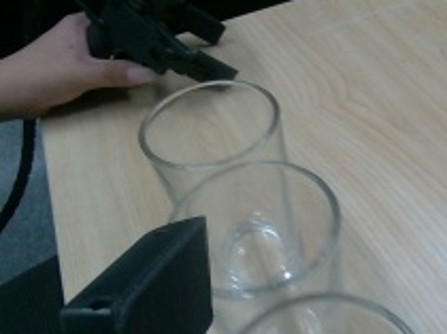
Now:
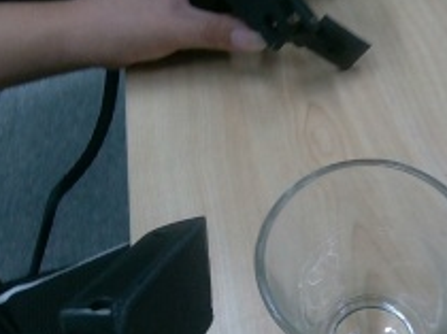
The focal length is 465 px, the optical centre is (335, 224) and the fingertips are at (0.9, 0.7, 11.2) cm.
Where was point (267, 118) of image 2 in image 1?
[165, 130]
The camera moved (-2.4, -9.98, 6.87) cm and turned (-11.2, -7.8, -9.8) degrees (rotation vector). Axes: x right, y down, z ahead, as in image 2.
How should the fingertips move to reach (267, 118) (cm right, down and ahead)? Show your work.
Match in image 1: (165, 130)
Lens distortion: small
Corrected for the turn = (165, 130) rotated by (11.2, 7.8, 9.8) degrees = (252, 12)
Disparity in y = 12 - 118 = -106 px
Pixels from centre = 12 - 224 = -212 px
Depth = (focal length × move down - pixels from centre × move ahead) / disparity = (465 × (-9.98) - (-212) × 6.87) / (-106) = (-4640.7 - (-1456.44)) / (-106) = -3184.26 / (-106) = 30.0 cm
Right of the camera = (x - centre x) × depth / focal length = (267 - 335) × 30.0 / 465 = -4.4 cm
Down from the camera = (y - centre y) × depth / focal length = (118 - 224) × 30.0 / 465 = -6.8 cm
From the fingertips = (right, down, depth) - fingertips = (-4.4, -6.8, 30.0) - (0.9, 0.7, 11.2) = (-5.3, -7.5, 18.8) cm
If I closed now, would that point be between the fingertips? no
